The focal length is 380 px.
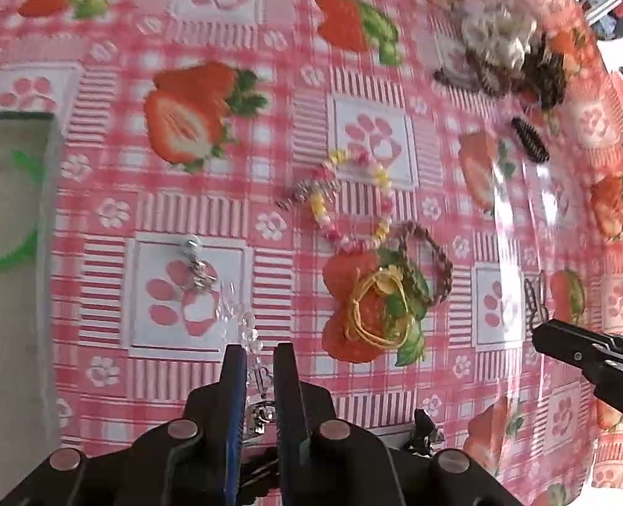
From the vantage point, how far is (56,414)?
0.173 m

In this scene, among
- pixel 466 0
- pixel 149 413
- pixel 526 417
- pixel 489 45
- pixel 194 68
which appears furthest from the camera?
pixel 466 0

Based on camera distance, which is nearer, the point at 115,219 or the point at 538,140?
the point at 115,219

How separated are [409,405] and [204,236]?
0.186m

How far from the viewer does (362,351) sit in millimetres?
249

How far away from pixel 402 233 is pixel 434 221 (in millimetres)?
37

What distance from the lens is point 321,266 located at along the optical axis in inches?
9.78

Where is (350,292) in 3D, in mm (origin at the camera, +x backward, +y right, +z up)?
(-253, 26, -26)

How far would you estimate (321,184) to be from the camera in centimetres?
25.1

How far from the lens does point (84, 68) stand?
210 mm

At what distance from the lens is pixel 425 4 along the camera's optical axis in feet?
1.157

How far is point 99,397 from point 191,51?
24.3 cm

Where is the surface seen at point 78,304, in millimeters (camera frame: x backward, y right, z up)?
(-189, -134, -30)

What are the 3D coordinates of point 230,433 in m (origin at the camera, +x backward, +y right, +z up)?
(-0.078, -0.017, -0.041)

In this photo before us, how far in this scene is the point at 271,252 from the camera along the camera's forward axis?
0.237 meters

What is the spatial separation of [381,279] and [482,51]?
29.6 centimetres

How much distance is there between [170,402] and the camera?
0.656 ft

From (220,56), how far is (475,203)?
241mm

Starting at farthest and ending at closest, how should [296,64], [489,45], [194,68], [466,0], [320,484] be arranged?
[466,0] → [489,45] → [296,64] → [194,68] → [320,484]

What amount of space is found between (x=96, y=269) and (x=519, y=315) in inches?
13.48

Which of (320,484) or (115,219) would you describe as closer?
(320,484)

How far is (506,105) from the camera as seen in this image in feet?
1.192

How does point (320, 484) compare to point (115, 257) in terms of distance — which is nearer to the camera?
point (320, 484)
